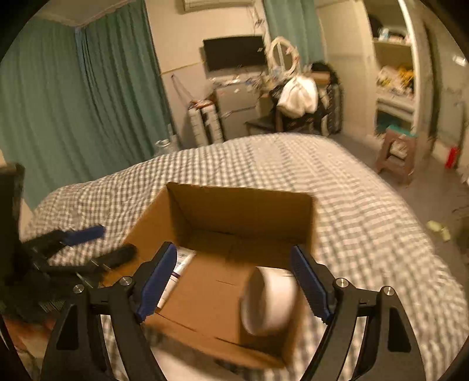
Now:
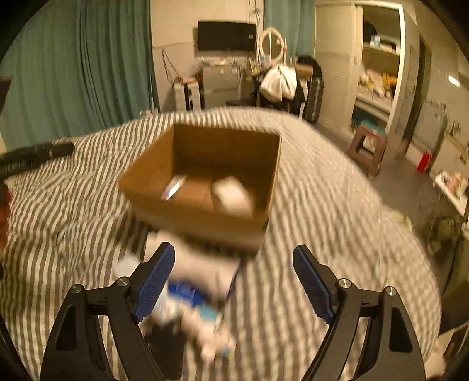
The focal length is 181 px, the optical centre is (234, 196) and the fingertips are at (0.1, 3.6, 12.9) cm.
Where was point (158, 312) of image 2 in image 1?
out of view
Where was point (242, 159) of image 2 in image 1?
[265, 224]
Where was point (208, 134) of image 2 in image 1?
[215, 194]
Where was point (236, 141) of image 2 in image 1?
[253, 201]
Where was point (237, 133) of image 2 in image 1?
[254, 192]
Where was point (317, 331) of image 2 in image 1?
out of view
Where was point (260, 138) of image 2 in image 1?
[286, 199]
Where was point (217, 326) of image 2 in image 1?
out of view
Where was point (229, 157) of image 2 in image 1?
[247, 221]
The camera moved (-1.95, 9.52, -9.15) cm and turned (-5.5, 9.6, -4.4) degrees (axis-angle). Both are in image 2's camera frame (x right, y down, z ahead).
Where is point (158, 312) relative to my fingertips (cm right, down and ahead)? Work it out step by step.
Match in image 1: out of view, so can't triangulate
Depth ≈ 16.0 cm
Right of the camera ≈ -8.6 cm
Down from the camera ≈ 13.0 cm
Offset = (right, down, depth) - fingertips = (-8.6, 13.0, 16.0) - (0.1, 3.6, 12.9) = (-8.7, 9.4, 3.1) cm
If I closed now, would that point be between the fingertips? no
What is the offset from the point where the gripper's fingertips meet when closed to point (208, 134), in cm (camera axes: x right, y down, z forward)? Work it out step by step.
Match in image 1: (215, 194)
Lens distortion: too large to triangulate
Depth ≈ 33.8 cm
Right of the camera ≈ -5.1 cm
Down from the camera ≈ -12.2 cm
Offset = (right, down, depth) - fingertips = (-5.1, -12.2, 33.8) - (0.1, 3.6, 12.9) = (-5.2, -15.8, 20.9) cm
If I closed now, would that point be between the fingertips? no
